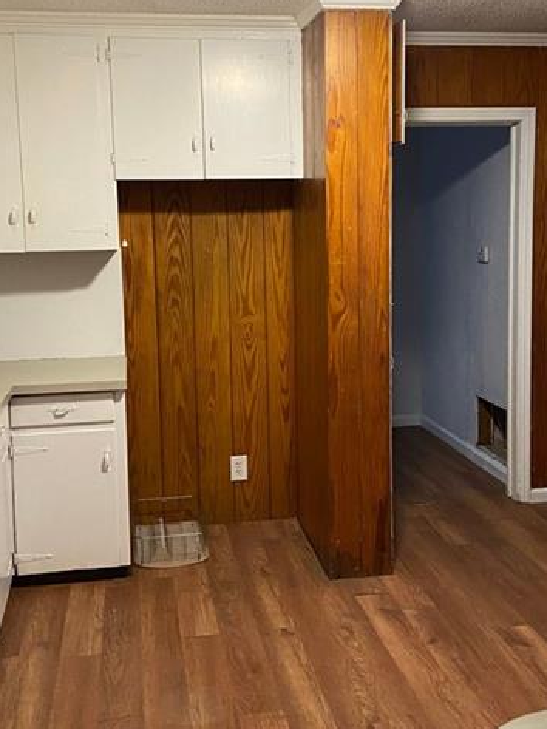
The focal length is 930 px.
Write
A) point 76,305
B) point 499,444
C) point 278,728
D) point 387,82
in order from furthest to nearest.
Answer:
1. point 499,444
2. point 76,305
3. point 387,82
4. point 278,728

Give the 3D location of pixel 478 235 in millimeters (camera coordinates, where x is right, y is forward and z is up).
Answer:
(1157, 5209, 730)

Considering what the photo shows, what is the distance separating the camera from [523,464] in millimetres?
4669

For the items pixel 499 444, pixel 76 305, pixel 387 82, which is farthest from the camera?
pixel 499 444

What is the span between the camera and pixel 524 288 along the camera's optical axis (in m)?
4.50

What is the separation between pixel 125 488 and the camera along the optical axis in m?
3.85

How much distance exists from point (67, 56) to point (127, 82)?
0.84 feet

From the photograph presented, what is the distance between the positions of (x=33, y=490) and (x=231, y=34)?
6.63ft

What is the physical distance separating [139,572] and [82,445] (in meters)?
0.63

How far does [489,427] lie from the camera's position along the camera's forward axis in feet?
17.8

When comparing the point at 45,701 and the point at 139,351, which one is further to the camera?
the point at 139,351

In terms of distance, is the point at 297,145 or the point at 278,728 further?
the point at 297,145

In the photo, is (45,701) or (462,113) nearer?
(45,701)

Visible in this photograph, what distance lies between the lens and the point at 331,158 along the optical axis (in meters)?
3.50

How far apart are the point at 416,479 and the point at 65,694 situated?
2.60 m

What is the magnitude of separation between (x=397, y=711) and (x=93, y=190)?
2.30 meters

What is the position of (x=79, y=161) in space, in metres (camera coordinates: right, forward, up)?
(-0.80, 3.80, 0.83)

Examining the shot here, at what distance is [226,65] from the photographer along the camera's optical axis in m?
3.82

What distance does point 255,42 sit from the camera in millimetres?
3824

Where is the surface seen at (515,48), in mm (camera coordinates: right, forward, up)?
(1136, 4279, 1484)

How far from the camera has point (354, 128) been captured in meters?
3.49

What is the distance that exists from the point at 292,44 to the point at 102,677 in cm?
256

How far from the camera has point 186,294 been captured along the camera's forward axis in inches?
171
